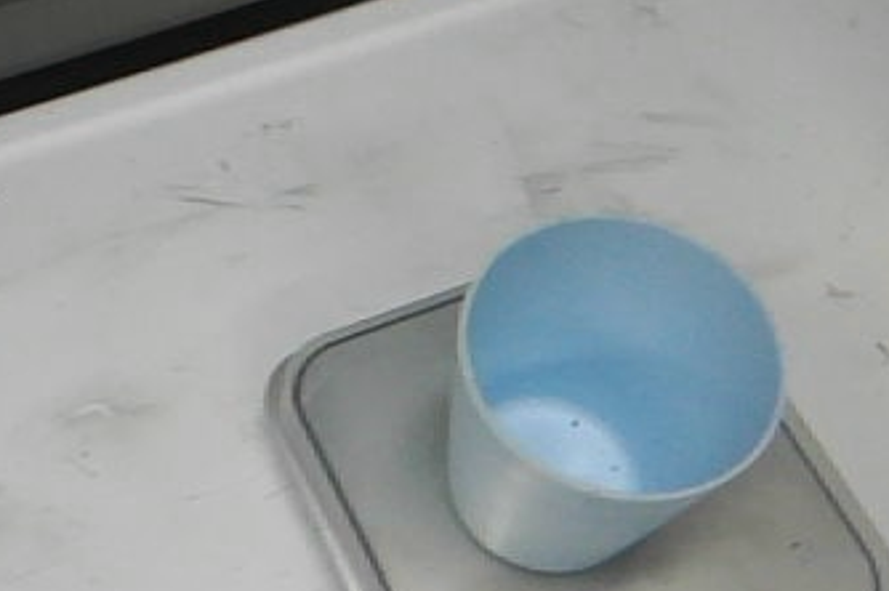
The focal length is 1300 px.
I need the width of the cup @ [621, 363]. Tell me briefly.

roughly 0.087 meters

